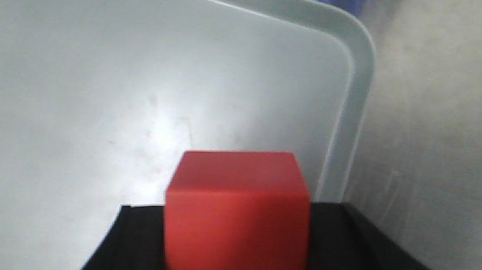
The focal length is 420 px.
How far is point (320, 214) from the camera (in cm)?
10.7
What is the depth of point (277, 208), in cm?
10.1
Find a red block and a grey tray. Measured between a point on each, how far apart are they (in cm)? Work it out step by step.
Red block: at (238, 205), depth ≈ 10.0 cm
Grey tray: at (114, 58), depth ≈ 25.5 cm
Offset in the image plane ≈ 9.3 cm
Depth offset = 25.5 − 10.0 = 15.5 cm
Total distance = √(offset in the image plane² + depth offset²) = √(9.3² + 15.5²) = 18.1 cm
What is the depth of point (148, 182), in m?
0.247
